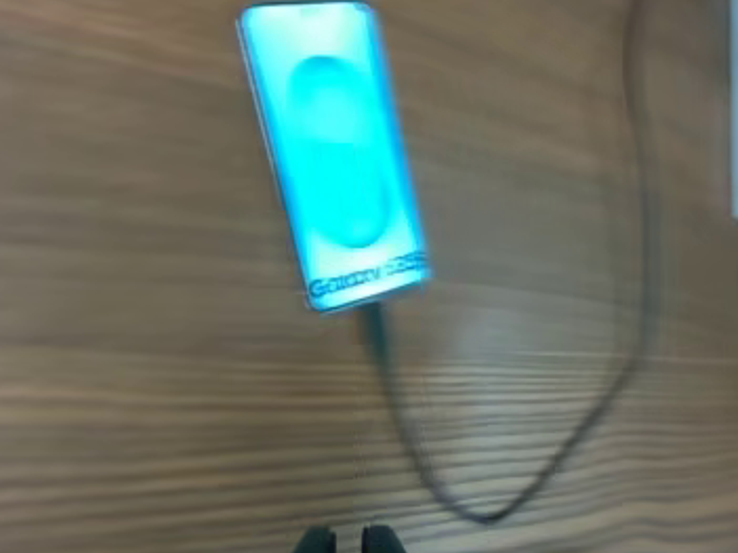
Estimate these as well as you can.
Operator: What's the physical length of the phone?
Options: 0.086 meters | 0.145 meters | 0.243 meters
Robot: 0.145 meters
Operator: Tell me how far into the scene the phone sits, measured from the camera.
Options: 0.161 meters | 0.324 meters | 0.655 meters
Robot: 0.324 meters
